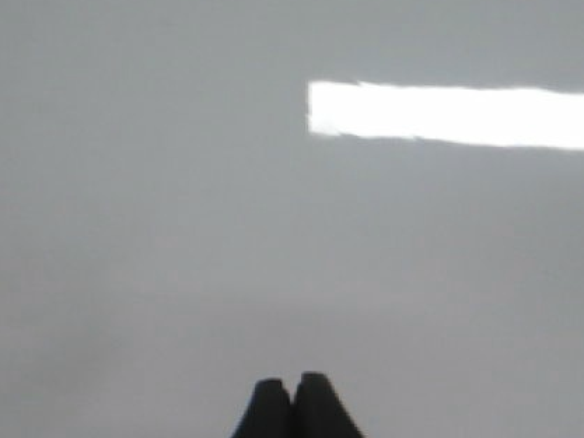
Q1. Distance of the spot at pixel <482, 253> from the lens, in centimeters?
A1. Approximately 24.5 cm.

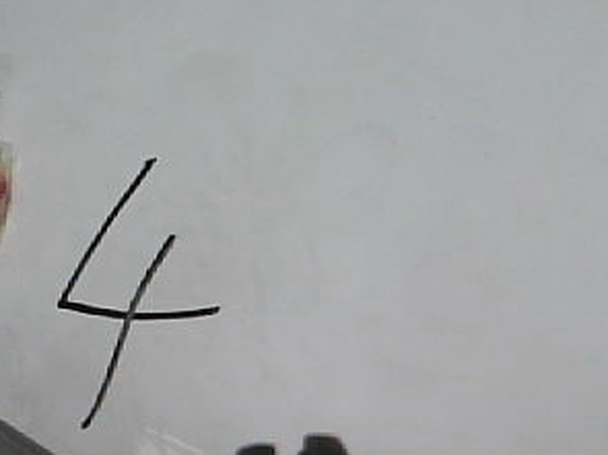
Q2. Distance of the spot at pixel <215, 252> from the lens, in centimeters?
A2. Approximately 35.6 cm.

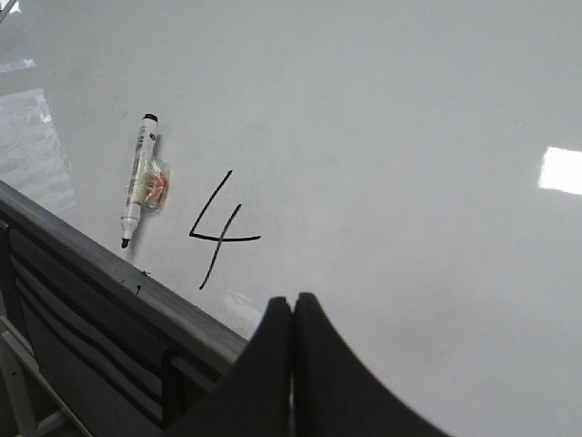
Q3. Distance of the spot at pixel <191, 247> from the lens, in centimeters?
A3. Approximately 37.3 cm.

